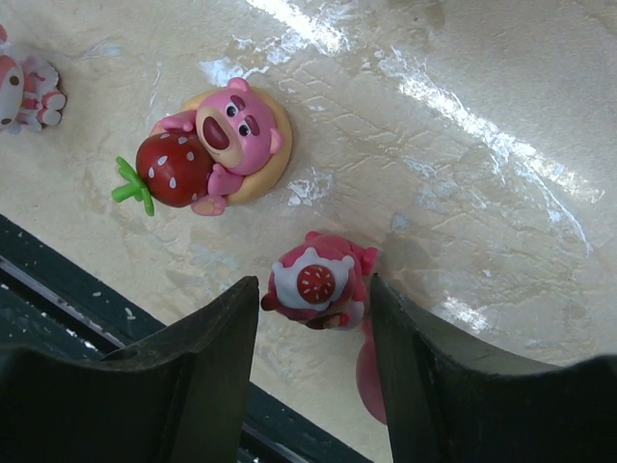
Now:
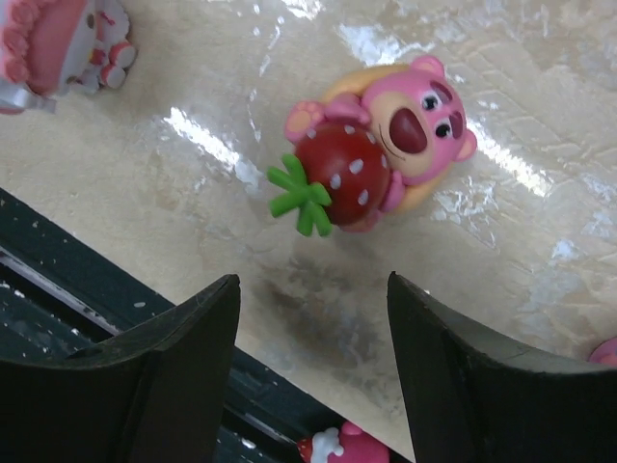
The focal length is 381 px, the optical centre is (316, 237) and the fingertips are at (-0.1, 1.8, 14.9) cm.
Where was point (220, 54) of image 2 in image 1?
[122, 93]
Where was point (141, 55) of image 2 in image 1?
[70, 100]
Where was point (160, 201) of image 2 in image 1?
[94, 207]
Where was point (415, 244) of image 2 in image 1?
[280, 226]
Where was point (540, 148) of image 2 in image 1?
[363, 138]
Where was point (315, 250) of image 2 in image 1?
[206, 237]
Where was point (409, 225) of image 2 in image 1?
[273, 210]
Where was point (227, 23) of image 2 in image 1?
[123, 70]
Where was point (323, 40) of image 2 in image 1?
[189, 74]
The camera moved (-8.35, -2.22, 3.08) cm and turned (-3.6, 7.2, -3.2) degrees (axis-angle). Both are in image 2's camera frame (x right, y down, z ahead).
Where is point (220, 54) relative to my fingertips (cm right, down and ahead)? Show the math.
In image 1: (122, 93)
Lens distortion: small
Without the rotation = (122, 93) rotated by (3.6, -7.2, 3.2) degrees = (61, 39)
Disparity in x = 61 - 220 = -159 px
Pixels from centre = 61 - 316 = -255 px
Depth = (focal length * move right - pixels from centre * move ahead) / disparity = (381 * (-8.35) - (-255) * 3.08) / (-159) = (-3181.35 - (-785.4)) / (-159) = -2395.95 / (-159) = 15.1 cm
Right of the camera = (x - centre x) * depth / focal length = (220 - 316) * 15.1 / 381 = -3.8 cm
Down from the camera = (y - centre y) * depth / focal length = (54 - 237) * 15.1 / 381 = -7.3 cm
Offset = (right, down, depth) - fingertips = (-3.8, -7.3, 15.1) - (-0.1, 1.8, 14.9) = (-3.7, -9.1, 0.2) cm
Between the fingers? no
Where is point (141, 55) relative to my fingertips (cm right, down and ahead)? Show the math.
In image 1: (70, 100)
Lens distortion: small
Without the rotation = (70, 100) rotated by (3.6, -7.2, 3.2) degrees = (-3, 40)
Disparity in x = -3 - 141 = -144 px
Pixels from centre = -3 - 316 = -319 px
Depth = (focal length * move right - pixels from centre * move ahead) / disparity = (381 * (-8.35) - (-319) * 3.08) / (-144) = (-3181.35 - (-982.52)) / (-144) = -2198.83 / (-144) = 15.3 cm
Right of the camera = (x - centre x) * depth / focal length = (141 - 316) * 15.3 / 381 = -7.0 cm
Down from the camera = (y - centre y) * depth / focal length = (55 - 237) * 15.3 / 381 = -7.3 cm
Offset = (right, down, depth) - fingertips = (-7.0, -7.3, 15.3) - (-0.1, 1.8, 14.9) = (-6.9, -9.1, 0.4) cm
Between the fingers? no
